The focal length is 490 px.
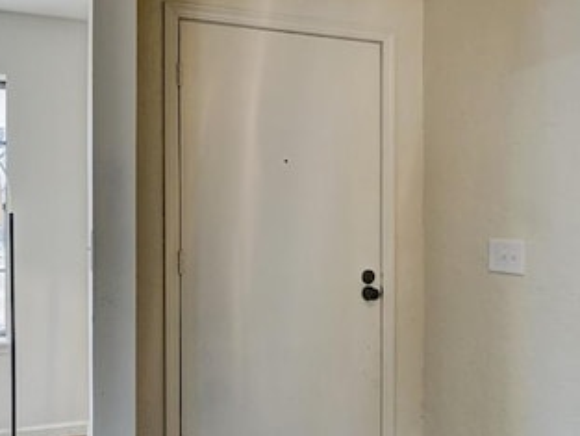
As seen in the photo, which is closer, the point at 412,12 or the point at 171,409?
the point at 171,409

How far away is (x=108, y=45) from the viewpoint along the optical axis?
1379 millimetres

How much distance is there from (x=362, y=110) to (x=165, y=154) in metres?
0.95

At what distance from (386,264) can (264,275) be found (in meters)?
0.60

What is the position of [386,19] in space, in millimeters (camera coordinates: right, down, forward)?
(435, -925, 2403)

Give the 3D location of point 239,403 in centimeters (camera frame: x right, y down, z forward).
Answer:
(-23, 81, 206)

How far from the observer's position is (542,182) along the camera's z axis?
74.1 inches

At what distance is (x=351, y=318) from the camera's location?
227 cm

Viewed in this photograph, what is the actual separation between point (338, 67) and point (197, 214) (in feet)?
3.08

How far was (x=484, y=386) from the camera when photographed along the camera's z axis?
2.07 metres

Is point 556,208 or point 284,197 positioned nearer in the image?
point 556,208

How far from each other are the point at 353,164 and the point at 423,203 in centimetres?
41

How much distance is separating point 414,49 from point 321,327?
1397 millimetres

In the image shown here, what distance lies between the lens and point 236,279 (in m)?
2.08

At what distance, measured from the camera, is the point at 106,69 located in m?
1.37

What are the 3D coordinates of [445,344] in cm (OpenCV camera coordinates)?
(69, 58, 227)

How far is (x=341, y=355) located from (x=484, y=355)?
59cm

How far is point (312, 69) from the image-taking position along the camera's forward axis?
2.25 meters

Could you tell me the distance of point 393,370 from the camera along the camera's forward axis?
2.33m

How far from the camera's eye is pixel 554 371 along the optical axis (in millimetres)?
1798

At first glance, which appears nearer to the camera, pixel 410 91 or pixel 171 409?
pixel 171 409
